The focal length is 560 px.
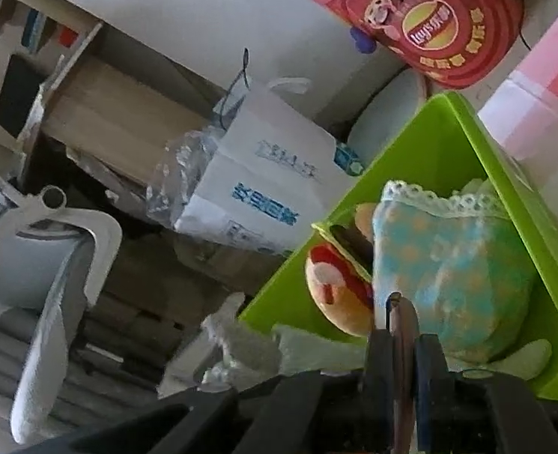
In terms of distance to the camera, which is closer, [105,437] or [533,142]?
[105,437]

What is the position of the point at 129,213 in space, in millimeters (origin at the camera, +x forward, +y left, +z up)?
(1314, 360, 32)

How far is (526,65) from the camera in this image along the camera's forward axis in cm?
34.4

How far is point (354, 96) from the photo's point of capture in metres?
1.345

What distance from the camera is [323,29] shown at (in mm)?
1226

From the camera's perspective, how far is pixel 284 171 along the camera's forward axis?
1.123 meters

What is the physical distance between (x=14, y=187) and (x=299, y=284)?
3.713 feet

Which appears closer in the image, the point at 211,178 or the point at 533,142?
the point at 533,142

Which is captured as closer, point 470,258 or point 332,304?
point 470,258

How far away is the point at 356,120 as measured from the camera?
1362 mm

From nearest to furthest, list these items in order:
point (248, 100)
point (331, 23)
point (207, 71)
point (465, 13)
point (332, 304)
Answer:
1. point (332, 304)
2. point (465, 13)
3. point (248, 100)
4. point (331, 23)
5. point (207, 71)

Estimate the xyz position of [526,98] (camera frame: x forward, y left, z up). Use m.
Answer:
(0.329, -0.157, 0.084)

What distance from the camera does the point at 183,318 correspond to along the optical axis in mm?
1815

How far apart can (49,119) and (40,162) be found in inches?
4.78

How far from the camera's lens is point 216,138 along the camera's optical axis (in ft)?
3.789

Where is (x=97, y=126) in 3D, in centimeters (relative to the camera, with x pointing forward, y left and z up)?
(128.3, 44.2, 23.4)

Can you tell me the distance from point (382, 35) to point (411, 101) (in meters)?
0.224

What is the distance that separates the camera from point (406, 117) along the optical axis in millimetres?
1145

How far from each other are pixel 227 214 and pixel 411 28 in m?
0.513

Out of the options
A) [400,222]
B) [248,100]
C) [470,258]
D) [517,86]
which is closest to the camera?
[470,258]

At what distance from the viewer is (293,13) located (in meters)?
1.209

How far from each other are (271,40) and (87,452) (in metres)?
1.285

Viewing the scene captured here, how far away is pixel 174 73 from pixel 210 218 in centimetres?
49.7
